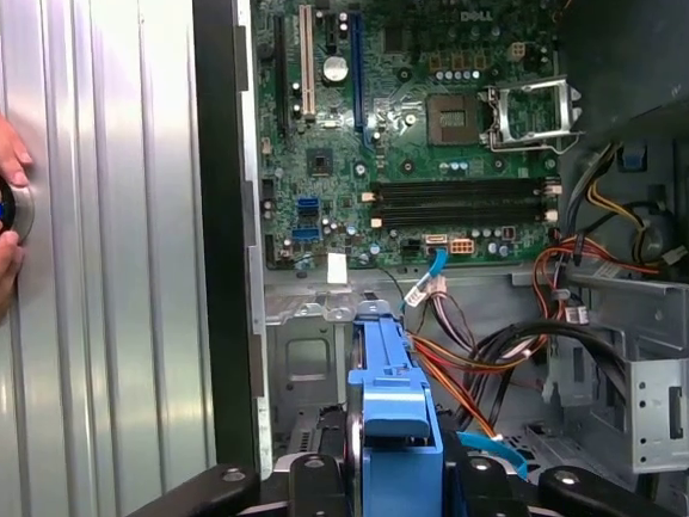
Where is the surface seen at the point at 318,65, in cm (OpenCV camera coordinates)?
(-2.1, -15.5, 37.7)

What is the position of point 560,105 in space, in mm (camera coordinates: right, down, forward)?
(168, -119, 361)

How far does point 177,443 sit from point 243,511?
0.343 metres

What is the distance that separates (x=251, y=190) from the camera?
9.20 inches

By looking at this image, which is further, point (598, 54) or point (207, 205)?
point (598, 54)

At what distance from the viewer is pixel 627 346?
30.0 cm

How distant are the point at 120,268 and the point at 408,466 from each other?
35.3 centimetres

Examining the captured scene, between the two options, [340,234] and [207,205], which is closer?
[207,205]

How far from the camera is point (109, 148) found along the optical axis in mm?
398

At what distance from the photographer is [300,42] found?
375 millimetres

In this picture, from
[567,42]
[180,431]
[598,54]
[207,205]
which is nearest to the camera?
[207,205]

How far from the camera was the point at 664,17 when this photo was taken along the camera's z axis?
0.264 metres

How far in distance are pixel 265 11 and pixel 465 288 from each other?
0.278m

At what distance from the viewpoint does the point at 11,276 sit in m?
0.385

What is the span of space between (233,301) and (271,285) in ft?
0.530

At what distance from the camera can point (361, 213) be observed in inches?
15.07

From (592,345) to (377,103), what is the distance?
24.1 cm

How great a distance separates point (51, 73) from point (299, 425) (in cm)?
35.9

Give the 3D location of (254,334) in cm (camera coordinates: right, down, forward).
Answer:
(-4.4, 3.8, 23.4)

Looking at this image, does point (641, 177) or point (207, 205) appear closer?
point (207, 205)

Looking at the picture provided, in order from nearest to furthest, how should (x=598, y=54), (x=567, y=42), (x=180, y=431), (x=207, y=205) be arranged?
(x=207, y=205) → (x=598, y=54) → (x=567, y=42) → (x=180, y=431)

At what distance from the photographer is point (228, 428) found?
0.755 feet

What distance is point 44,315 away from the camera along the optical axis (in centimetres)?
40.0
